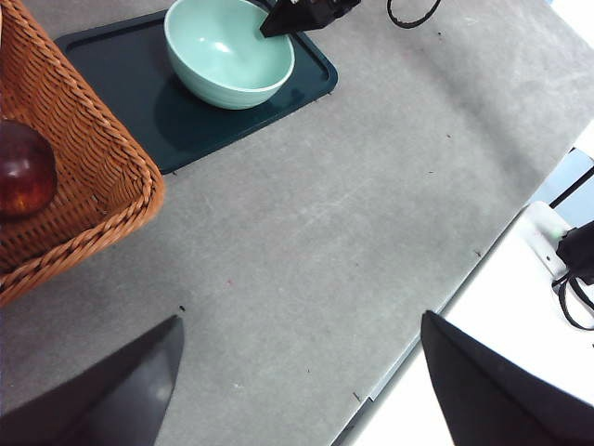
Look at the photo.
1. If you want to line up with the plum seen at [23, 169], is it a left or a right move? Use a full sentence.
In the photo, the plum seen at [23, 169] is found to the left of the gripper.
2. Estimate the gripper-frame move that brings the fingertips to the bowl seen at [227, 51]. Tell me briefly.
It's 8.2 centimetres left, 8.5 centimetres up and 38.1 centimetres forward.
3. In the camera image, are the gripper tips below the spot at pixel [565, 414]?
No.
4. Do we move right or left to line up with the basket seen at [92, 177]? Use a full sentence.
Measured against the claw, the basket seen at [92, 177] lies left.
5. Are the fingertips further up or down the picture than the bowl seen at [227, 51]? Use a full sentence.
In the picture, the fingertips appear further down.
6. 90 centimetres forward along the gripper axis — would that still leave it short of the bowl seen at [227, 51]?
no
